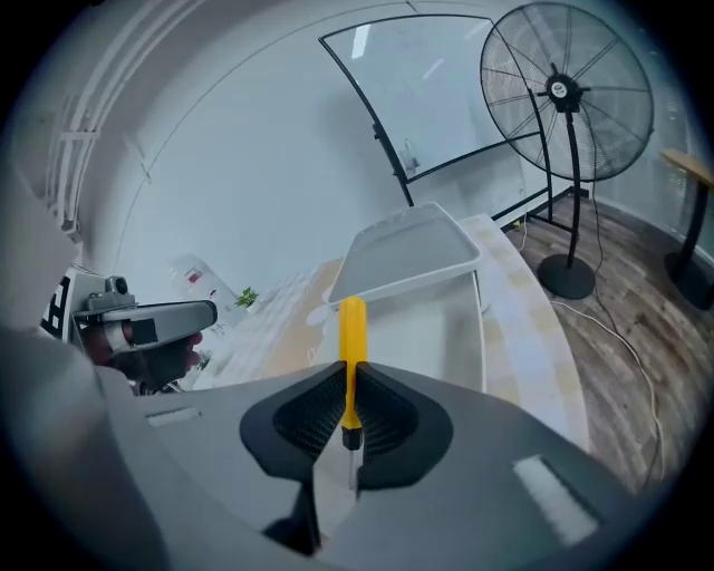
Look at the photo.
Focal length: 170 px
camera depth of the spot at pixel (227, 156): 31.5 in
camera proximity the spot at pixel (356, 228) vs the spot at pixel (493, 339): the spot at pixel (493, 339)
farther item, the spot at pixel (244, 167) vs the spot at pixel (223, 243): the spot at pixel (223, 243)
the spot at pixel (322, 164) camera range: 35.8 in
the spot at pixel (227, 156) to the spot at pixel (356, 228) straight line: 40.7 in
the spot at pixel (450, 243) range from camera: 7.1 in
